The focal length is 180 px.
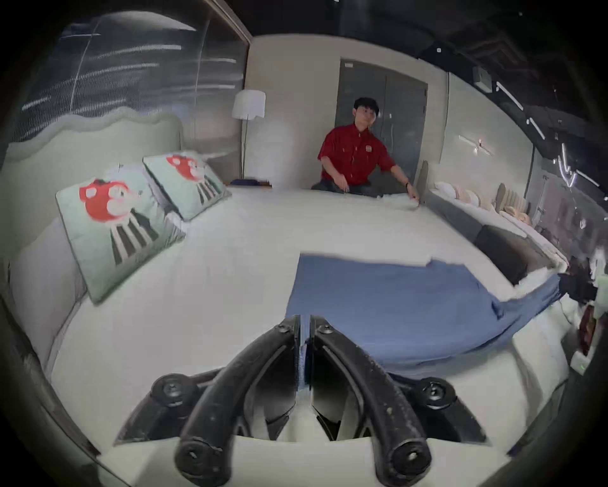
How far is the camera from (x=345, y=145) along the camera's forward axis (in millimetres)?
1254

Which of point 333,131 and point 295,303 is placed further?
point 333,131

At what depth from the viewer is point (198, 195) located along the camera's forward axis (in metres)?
0.767

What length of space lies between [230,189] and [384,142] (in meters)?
2.380

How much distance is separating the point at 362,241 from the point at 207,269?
528 mm

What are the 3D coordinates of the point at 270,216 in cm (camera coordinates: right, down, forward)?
(-14.9, -12.3, 78.8)

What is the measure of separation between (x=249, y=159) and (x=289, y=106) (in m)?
0.989

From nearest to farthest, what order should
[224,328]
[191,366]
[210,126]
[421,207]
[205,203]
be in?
[191,366]
[224,328]
[205,203]
[421,207]
[210,126]

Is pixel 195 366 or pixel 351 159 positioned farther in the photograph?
pixel 351 159

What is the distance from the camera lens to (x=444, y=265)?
1.752ft

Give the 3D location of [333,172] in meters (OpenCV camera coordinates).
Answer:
(0.214, -0.523, 1.247)

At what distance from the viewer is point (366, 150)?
1.251 meters

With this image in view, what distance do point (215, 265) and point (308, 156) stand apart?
2.380 metres

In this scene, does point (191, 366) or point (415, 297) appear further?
point (415, 297)

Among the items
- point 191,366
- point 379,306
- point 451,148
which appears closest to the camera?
point 191,366

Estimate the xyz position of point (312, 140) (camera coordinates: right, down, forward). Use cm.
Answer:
(12.4, -147.5, 231.5)

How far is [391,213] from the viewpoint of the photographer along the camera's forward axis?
97.6 cm

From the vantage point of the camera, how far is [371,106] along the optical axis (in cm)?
100.3

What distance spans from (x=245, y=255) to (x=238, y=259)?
0.029 metres

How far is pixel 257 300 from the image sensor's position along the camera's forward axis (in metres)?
0.382

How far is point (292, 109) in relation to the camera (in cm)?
211.0

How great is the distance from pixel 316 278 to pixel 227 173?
211.3cm

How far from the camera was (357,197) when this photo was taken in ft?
3.965
